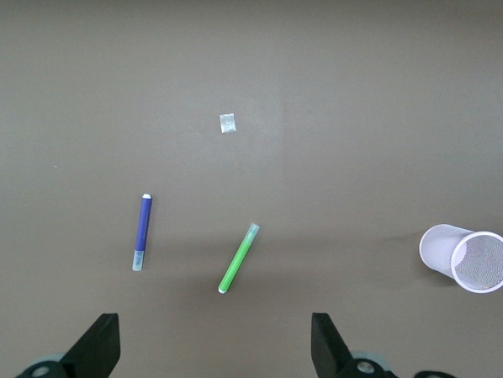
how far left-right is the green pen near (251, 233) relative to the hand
right: 3.6 cm
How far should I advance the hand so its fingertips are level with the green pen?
38.7 cm
